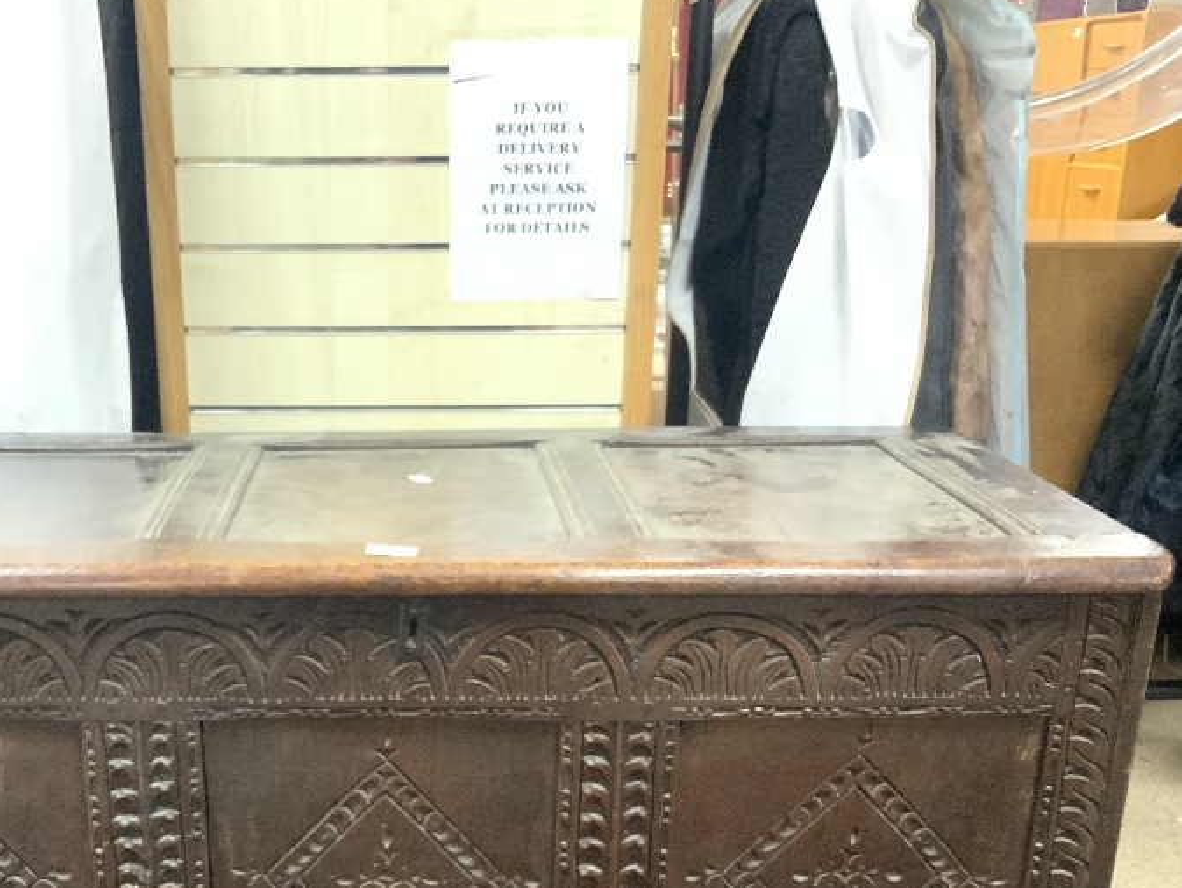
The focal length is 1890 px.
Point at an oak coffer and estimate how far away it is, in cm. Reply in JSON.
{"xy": [388, 780], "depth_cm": 164.6}
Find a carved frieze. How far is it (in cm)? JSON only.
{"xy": [388, 653], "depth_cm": 159.8}
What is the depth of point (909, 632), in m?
1.584
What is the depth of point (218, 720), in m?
1.623
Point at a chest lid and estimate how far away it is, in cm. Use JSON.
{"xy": [398, 516], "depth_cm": 169.0}
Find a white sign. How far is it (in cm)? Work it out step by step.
Position in the image: (537, 169)
Edges: (530, 295), (544, 39)
Span in the image = sqrt((544 - 530)**2 + (295 - 39)**2) = 256 px
True span ~ 28.5 cm
Distance = focal length * true span / span in the image = 1890 * 28.5 / 256 = 210.4 cm
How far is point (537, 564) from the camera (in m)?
1.552
